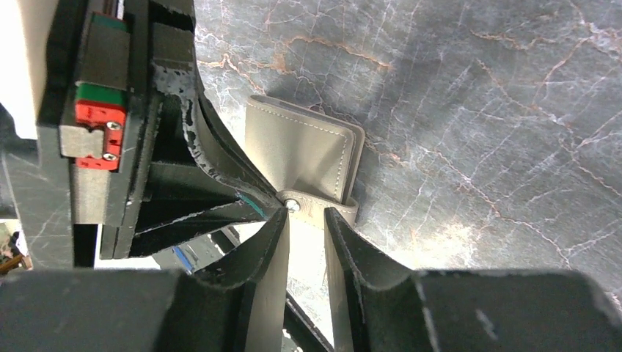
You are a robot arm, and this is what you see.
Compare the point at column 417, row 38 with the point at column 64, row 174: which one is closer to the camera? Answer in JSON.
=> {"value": "point at column 64, row 174"}
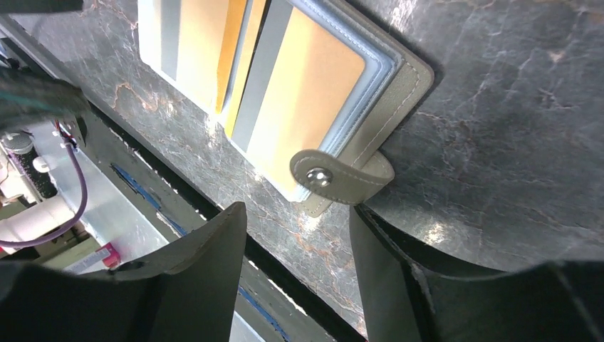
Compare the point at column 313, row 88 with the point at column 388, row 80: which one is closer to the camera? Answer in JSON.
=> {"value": "point at column 388, row 80"}
